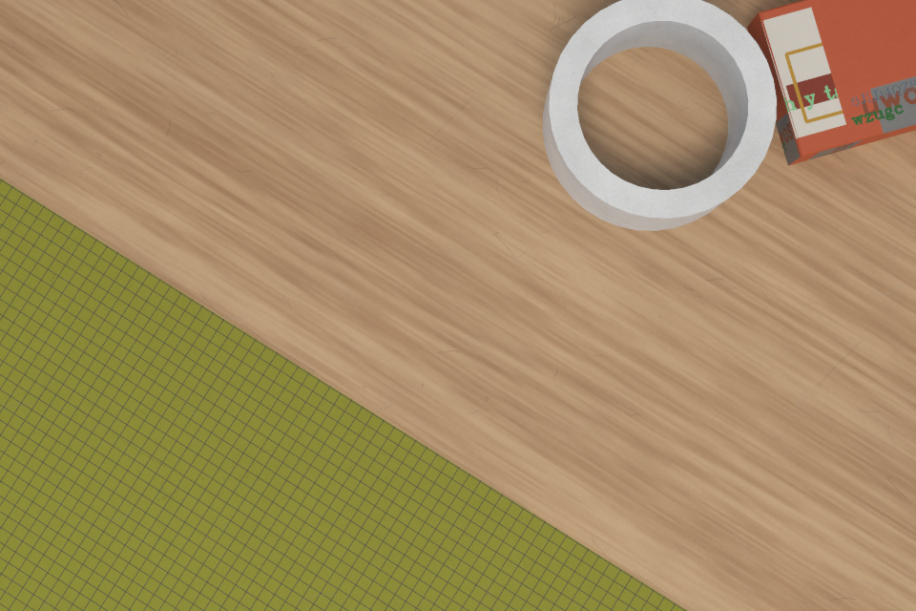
- How far away from the viewer does the spot at (783,25) sit, in inches? No need to be exact.
= 27
- Which of the spot at (344,570) or the spot at (758,84) is the shorter distance from the camera?
= spot at (758,84)
- What distance is the spot at (563,165) from the camera at, in inches? No need to be exact.
= 26
- Estimate the true distance between the spot at (783,25) and the spot at (344,570). Give it in inches. No need to be exact.
= 33
- What's the z-distance of the spot at (740,70) from the camera, in inches? No need to be exact.
= 26
- Distance, the spot at (548,151) to the spot at (740,70), in inches? No need to be exact.
= 4
